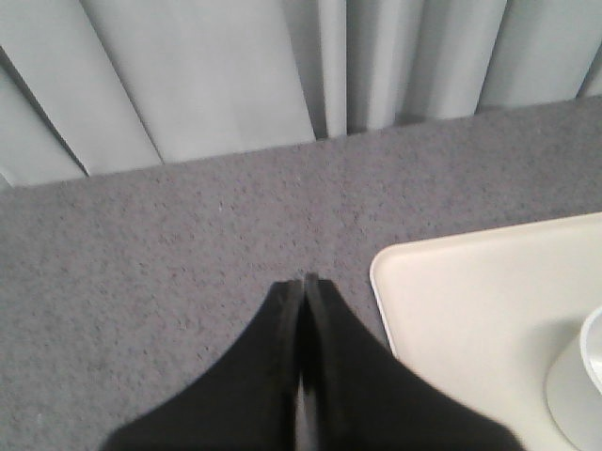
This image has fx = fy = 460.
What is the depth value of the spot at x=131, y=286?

Maybe 18.2 inches.

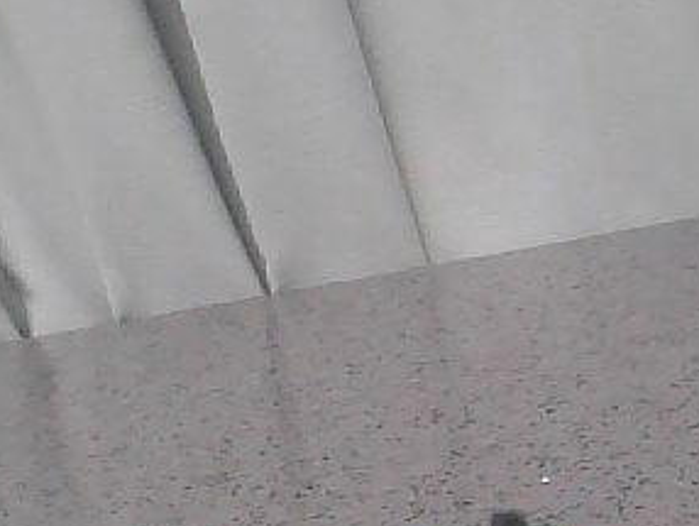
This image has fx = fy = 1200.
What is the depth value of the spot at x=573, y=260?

Maybe 23.0 inches.

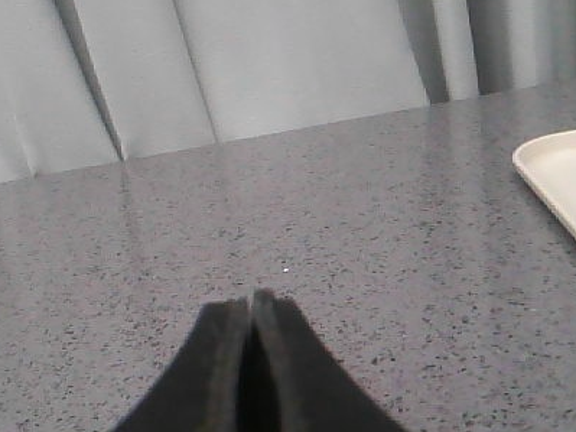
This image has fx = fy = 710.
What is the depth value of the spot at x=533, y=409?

Maybe 9.7 inches.

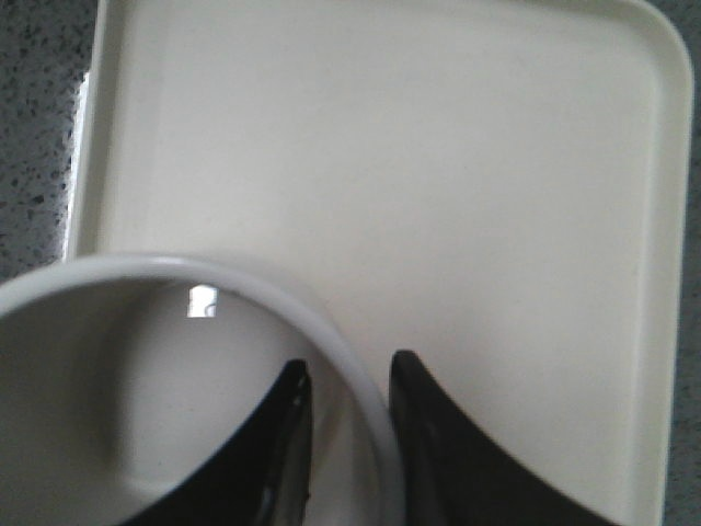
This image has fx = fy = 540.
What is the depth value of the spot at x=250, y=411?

Maybe 7.1 inches.

